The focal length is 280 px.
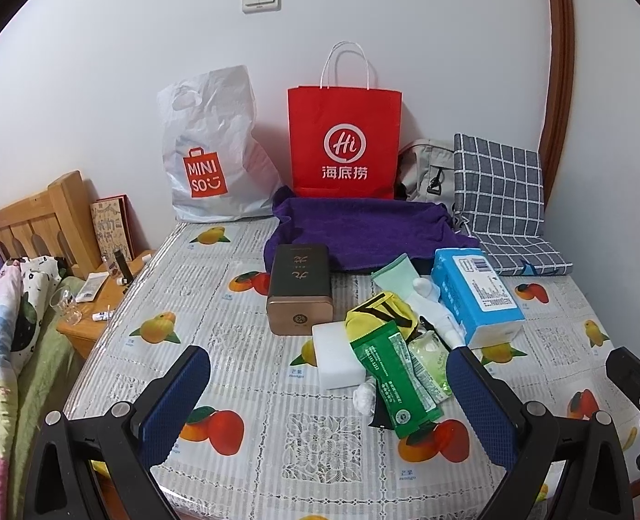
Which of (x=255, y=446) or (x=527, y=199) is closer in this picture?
(x=255, y=446)

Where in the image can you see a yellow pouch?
(380, 312)

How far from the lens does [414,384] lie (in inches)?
10.55

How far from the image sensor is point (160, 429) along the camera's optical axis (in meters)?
0.064

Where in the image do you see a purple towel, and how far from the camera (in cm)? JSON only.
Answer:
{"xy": [361, 229], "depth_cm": 56.3}

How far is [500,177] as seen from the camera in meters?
0.512

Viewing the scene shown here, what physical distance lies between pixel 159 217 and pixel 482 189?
2.891 feet

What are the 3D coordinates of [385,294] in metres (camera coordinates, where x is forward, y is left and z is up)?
(0.384, -0.091, -0.048)

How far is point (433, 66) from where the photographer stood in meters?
0.527

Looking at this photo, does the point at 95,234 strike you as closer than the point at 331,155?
No

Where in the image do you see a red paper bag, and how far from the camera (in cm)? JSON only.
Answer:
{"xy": [345, 141], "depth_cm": 54.2}

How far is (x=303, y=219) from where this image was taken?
58.6cm

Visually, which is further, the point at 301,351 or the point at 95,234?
the point at 95,234

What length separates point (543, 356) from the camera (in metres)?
0.304

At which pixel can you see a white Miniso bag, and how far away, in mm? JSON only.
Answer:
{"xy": [210, 151], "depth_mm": 466}

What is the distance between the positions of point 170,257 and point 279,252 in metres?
0.255

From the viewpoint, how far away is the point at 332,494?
0.655 ft

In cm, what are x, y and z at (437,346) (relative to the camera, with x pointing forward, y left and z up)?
(29.3, -13.4, -9.9)

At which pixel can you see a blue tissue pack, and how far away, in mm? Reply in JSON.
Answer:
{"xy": [476, 296], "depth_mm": 333}

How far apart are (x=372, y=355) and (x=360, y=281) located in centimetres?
17.6

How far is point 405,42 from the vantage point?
1.634 ft

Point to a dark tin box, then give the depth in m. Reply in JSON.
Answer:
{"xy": [299, 289], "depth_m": 0.344}

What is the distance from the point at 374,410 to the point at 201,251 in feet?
1.362
